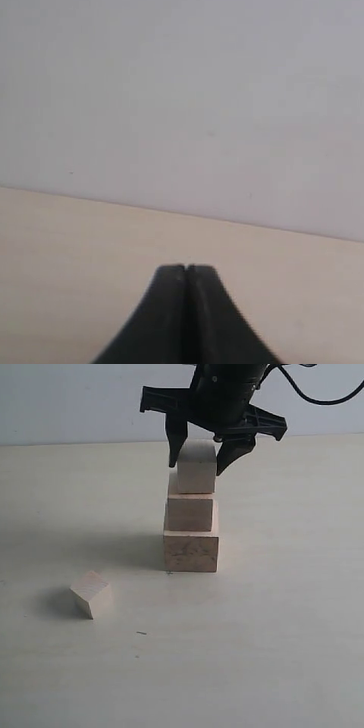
Which is at a greater distance from the camera, the point at x=201, y=166 or the point at x=34, y=259?
=> The point at x=201, y=166.
Determine whether the point at x=325, y=270 is positioned at a distance of less than 300 mm from the camera. Reply YES or NO.
=> NO.
What's the distance to the point at x=114, y=140 from the camera position?
=> ~686 mm.
Range to the point at x=100, y=128?
=> ~677 mm.
what depth is the point at x=187, y=37 at
=> ~634 mm.
How far off is the point at x=269, y=69 from whoever took this picture?
=> ~659 mm.
